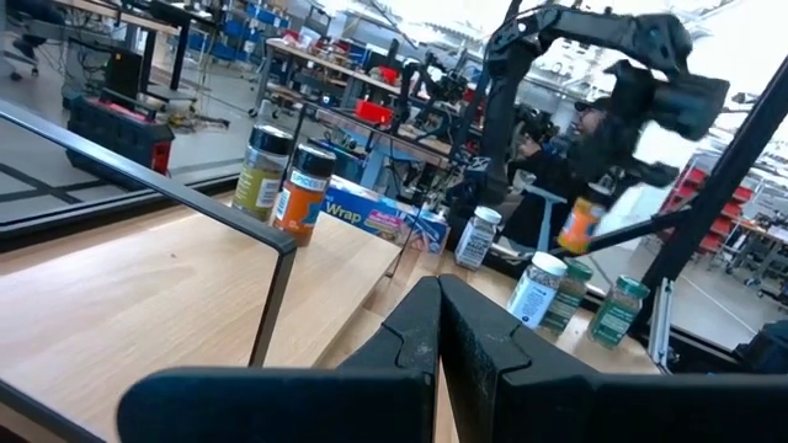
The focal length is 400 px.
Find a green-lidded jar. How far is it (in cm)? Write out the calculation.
Location: (622, 305)
Opposite edges: (600, 343), (635, 279)
Span in the image = sqrt((635 - 600)^2 + (343 - 279)^2) = 73 px
Real span ≈ 11.2 cm
Distance from the camera = focal length * real span / span in the image = 400 * 11.2 / 73 = 61.4 cm
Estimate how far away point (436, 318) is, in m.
0.078
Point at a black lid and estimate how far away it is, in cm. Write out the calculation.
Location: (269, 139)
Opposite edges: (250, 134), (291, 144)
Span in the image = sqrt((291 - 250)^2 + (144 - 134)^2) = 42 px
Real span ≈ 4.3 cm
Distance from the camera = focal length * real span / span in the image = 400 * 4.3 / 42 = 41.0 cm
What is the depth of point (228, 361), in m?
0.261
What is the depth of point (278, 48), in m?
3.294
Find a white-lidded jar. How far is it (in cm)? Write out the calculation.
Location: (530, 302)
Opposite edges: (519, 280), (553, 298)
Span in the image = sqrt((553 - 519)^2 + (298 - 280)^2) = 38 px
Real span ≈ 4.9 cm
Distance from the camera = focal length * real span / span in the image = 400 * 4.9 / 38 = 51.6 cm
